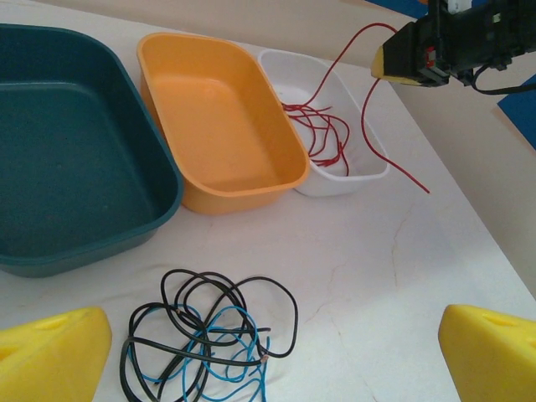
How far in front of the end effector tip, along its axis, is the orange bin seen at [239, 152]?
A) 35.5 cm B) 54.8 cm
A
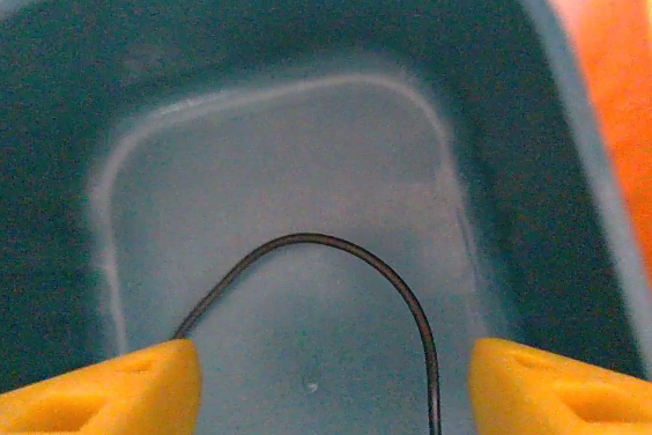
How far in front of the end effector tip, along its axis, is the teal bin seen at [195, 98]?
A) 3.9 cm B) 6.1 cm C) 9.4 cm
C
